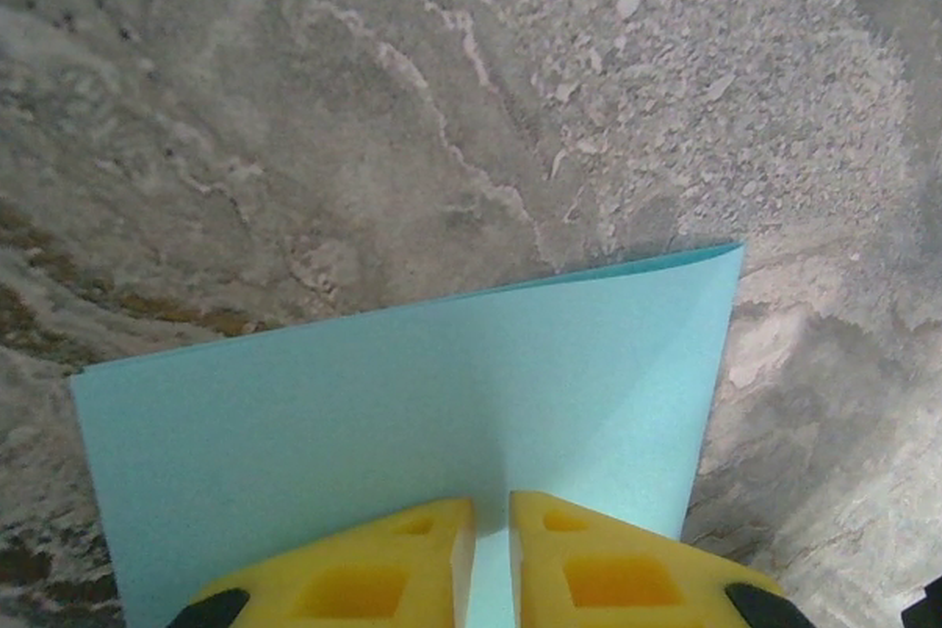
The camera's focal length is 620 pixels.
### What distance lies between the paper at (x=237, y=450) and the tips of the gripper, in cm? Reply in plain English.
About 4.2 cm straight-line.

